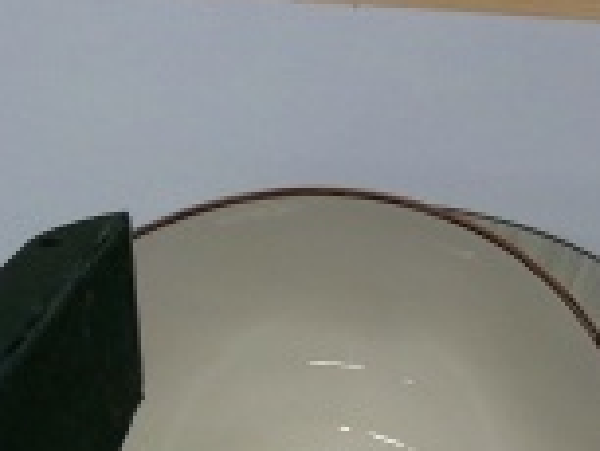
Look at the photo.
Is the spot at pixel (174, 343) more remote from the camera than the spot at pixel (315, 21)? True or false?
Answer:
false
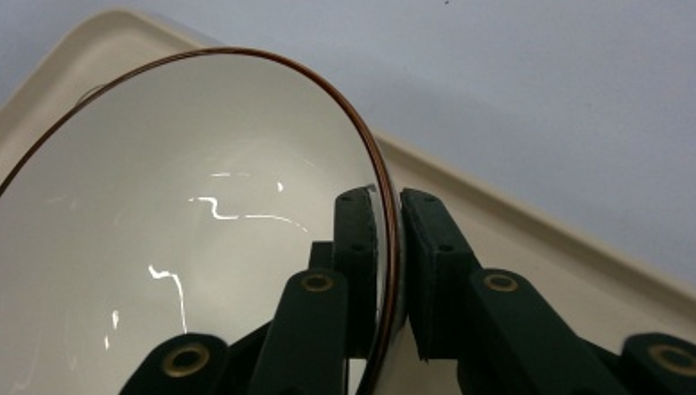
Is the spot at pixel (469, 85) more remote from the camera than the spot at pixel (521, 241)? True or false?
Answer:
true
